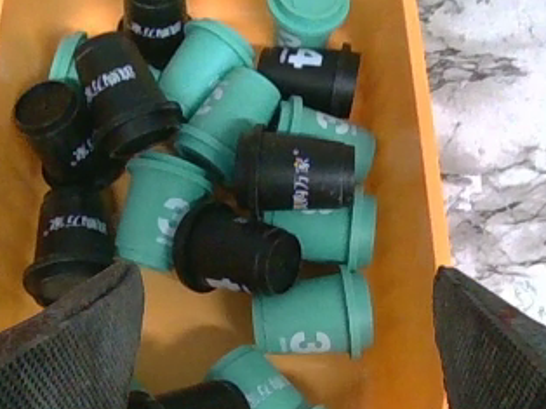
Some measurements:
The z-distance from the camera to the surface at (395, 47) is 274 millimetres.
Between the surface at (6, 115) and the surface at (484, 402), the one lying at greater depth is the surface at (6, 115).
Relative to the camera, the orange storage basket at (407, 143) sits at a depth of 256 millimetres.
